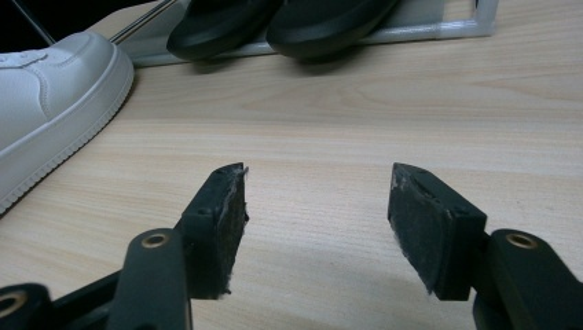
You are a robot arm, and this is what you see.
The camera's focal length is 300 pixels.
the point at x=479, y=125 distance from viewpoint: 6 in
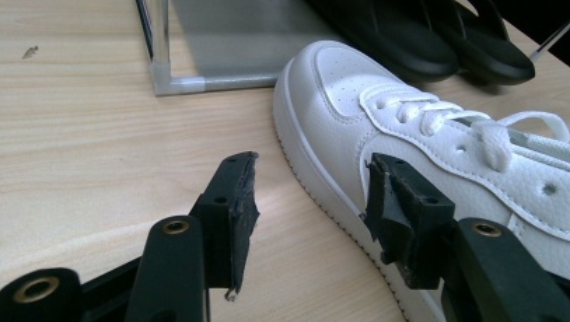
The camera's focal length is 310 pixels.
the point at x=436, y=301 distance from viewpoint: 5 in
